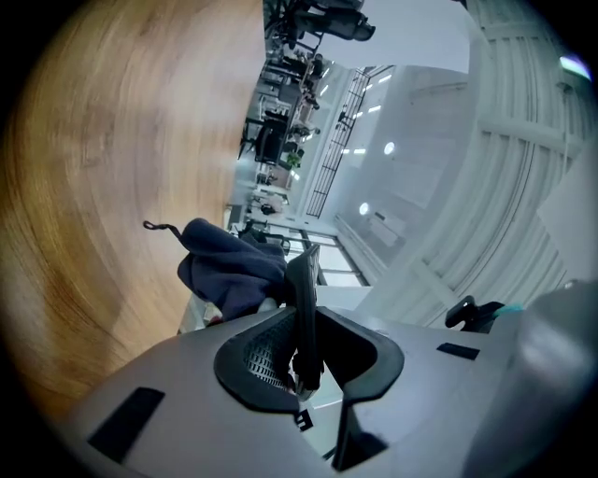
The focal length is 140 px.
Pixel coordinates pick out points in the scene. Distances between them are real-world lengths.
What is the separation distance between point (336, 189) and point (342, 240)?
2.548 m

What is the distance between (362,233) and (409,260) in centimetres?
489.6

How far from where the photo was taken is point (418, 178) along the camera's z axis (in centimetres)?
387.8

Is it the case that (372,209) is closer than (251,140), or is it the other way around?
(251,140)

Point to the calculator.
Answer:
(306, 289)

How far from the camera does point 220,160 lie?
1.601ft

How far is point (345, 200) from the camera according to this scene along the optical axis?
7.188 meters

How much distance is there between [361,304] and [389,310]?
47.0 cm

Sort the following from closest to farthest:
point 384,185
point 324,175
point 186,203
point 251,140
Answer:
point 186,203 → point 251,140 → point 384,185 → point 324,175

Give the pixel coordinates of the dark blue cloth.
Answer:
[230,267]

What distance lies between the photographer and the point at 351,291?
370.3cm

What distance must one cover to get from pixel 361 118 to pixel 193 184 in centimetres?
780.3

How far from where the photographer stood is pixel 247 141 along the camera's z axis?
5.968 ft

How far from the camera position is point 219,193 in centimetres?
57.1

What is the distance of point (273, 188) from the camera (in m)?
6.712

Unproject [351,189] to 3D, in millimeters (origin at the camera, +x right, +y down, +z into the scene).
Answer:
(2516, -2463, 6938)

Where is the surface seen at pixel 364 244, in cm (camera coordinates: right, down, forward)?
(252.0, 27.8, 552.6)

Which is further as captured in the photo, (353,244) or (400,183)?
(353,244)

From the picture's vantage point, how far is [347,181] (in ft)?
22.004
